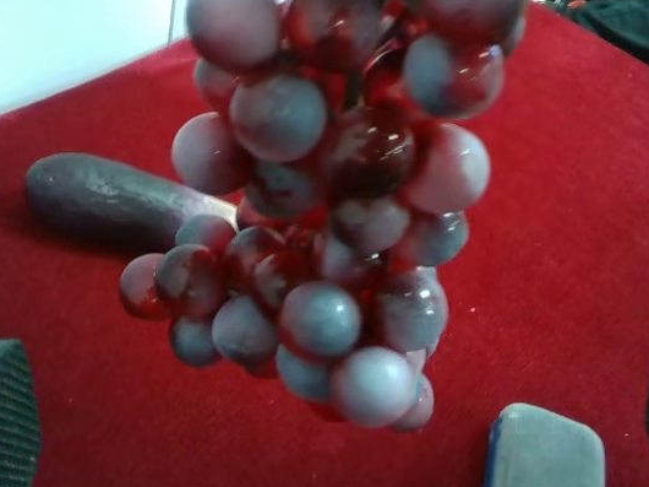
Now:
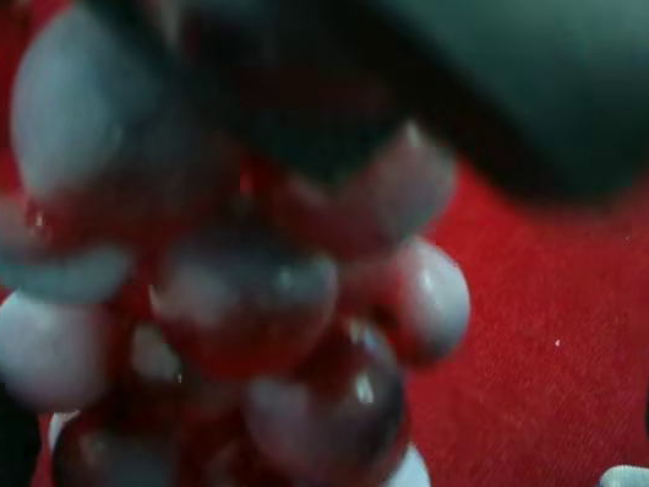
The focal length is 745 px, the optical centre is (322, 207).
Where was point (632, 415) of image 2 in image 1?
[529, 375]
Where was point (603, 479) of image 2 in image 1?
[503, 412]
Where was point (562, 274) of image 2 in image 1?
[484, 258]
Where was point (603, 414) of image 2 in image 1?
[505, 369]
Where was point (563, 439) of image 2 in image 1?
[470, 383]
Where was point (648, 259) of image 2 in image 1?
[555, 262]
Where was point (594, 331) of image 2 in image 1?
[505, 307]
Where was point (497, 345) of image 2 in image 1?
hidden
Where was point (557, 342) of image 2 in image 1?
[474, 309]
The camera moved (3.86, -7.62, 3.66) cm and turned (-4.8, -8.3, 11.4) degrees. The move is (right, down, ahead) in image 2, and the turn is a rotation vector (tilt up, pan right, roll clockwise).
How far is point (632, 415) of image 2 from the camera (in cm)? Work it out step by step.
In image 1: (529, 375)
Lens distortion: small
Without the rotation = (529, 375) rotated by (4.8, 8.3, -11.4) degrees = (672, 261)
Shift in y = 261 − 415 = -154 px
Pixels from centre = 261 − 207 = 54 px
Depth = (focal length × move down − pixels from centre × move ahead) / shift = (745 × (-7.62) − 54 × 3.66) / (-154) = (-5676.9 − 197.64) / (-154) = -5874.54 / (-154) = 38.1 cm
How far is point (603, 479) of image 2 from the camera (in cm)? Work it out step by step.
In image 1: (503, 412)
Lens distortion: small
Without the rotation = (503, 412) rotated by (4.8, 8.3, -11.4) degrees = (650, 303)
Shift in y = 303 − 479 = -176 px
Pixels from centre = 303 − 207 = 96 px
Depth = (focal length × move down − pixels from centre × move ahead) / shift = (745 × (-7.62) − 96 × 3.66) / (-176) = (-5676.9 − 351.36) / (-176) = -6028.26 / (-176) = 34.3 cm
